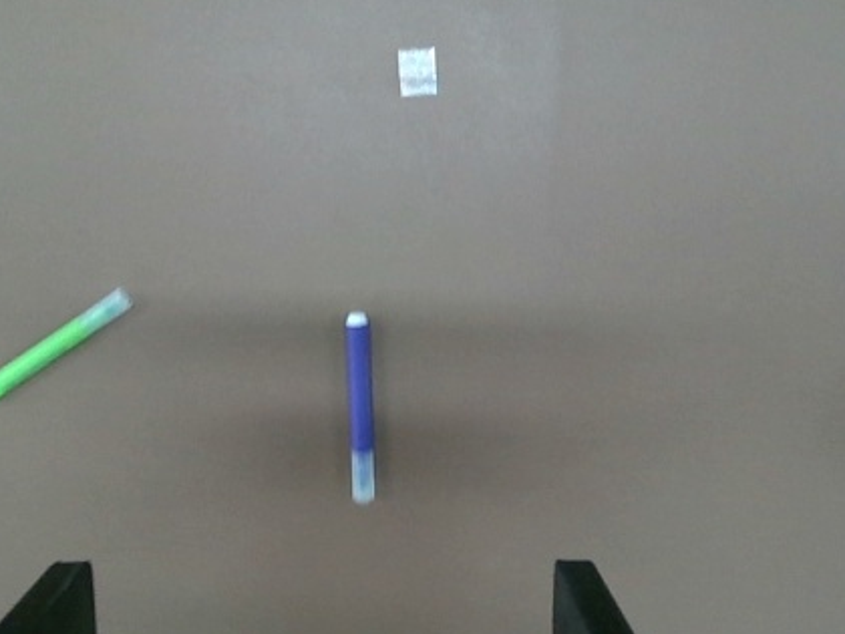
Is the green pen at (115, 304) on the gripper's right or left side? Left.
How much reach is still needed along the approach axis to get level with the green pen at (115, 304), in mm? About 374 mm.
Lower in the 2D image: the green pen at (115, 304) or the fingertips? The fingertips.
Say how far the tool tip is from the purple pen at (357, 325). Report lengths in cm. About 36.2 cm.
